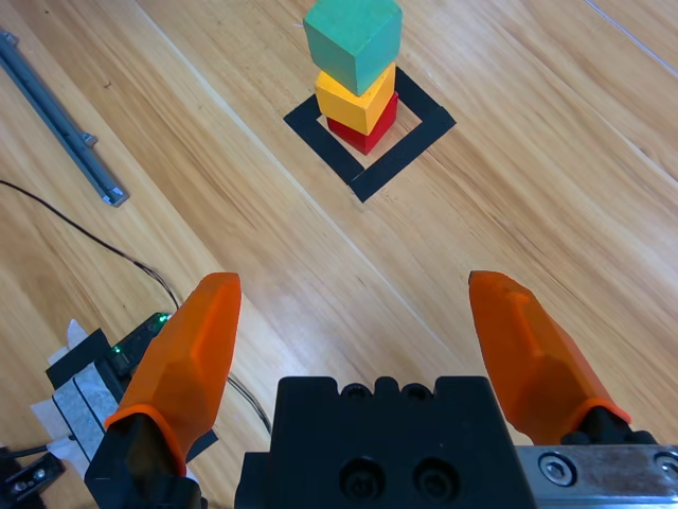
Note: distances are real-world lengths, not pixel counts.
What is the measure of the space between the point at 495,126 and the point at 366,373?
223mm

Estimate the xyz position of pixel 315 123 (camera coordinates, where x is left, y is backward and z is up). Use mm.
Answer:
(20, -350, 118)

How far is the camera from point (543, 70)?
1.117 feet

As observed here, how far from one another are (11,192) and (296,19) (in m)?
0.295

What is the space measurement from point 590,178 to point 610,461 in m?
0.307

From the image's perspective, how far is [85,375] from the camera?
312mm

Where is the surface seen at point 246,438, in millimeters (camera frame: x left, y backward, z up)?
(70, -313, -133)

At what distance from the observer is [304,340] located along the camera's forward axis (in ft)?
1.055

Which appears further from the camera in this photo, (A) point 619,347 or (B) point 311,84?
(B) point 311,84

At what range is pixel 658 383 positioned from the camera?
0.971ft

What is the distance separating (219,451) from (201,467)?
0.059ft

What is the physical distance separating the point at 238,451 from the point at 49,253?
0.231 meters

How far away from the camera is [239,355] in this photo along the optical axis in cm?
32.4

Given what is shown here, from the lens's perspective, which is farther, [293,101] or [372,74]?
[293,101]

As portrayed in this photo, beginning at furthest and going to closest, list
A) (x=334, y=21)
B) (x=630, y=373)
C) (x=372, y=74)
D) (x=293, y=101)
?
1. (x=293, y=101)
2. (x=630, y=373)
3. (x=372, y=74)
4. (x=334, y=21)

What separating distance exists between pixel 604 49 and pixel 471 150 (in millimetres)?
140

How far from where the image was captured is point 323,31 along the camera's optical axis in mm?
228

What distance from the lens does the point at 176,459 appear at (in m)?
0.094

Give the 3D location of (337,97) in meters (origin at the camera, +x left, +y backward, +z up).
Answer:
(0.001, -0.272, 0.109)

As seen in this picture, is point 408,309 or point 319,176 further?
point 319,176

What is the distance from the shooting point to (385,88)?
0.275m

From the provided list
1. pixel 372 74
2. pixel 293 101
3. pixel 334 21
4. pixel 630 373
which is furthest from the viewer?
pixel 293 101

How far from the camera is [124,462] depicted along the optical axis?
0.075 metres
